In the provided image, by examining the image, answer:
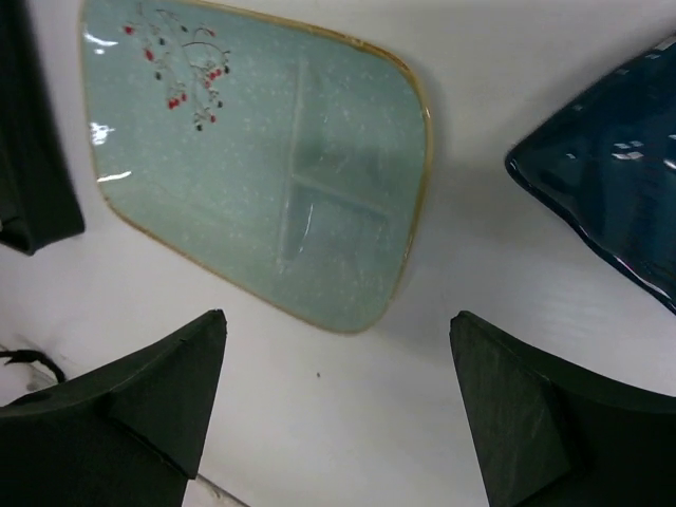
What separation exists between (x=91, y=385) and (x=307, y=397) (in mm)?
208

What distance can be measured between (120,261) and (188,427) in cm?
27.0

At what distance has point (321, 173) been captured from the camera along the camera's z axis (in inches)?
8.31

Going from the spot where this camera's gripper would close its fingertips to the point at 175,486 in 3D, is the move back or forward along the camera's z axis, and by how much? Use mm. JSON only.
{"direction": "back", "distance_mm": 46}

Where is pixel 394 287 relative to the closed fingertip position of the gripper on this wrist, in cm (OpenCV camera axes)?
(2.8, -0.7, 6.3)

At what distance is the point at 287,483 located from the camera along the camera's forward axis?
325 mm

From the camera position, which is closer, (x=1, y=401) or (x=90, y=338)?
(x=90, y=338)

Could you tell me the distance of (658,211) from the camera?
13.0 cm

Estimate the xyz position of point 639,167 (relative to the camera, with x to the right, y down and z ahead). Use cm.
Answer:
(9.2, -2.9, 12.9)

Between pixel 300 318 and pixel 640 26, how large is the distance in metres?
0.205

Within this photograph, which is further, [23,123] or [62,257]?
[62,257]

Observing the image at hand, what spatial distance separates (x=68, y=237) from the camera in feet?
1.116

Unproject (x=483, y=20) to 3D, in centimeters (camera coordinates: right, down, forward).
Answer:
(5.1, -8.9, 15.3)

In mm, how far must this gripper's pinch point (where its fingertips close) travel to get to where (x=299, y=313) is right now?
107

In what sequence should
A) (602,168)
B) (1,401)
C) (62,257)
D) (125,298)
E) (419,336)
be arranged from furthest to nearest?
(1,401), (62,257), (125,298), (419,336), (602,168)

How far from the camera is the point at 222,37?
21.2 cm

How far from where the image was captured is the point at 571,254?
0.541 feet

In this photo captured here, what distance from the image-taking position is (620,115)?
0.123 metres

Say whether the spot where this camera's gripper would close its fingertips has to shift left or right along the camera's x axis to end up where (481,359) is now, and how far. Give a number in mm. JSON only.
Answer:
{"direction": "right", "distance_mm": 41}

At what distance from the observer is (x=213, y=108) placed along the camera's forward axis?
0.762ft

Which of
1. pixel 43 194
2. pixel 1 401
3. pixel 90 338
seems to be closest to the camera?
pixel 43 194

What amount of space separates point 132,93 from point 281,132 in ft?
0.390

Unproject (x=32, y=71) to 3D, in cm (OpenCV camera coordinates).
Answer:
(-22.5, -13.5, 29.5)

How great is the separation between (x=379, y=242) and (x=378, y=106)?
0.064 meters

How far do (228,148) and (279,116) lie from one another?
0.042m

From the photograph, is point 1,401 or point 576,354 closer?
point 576,354

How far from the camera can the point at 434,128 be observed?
0.576 feet
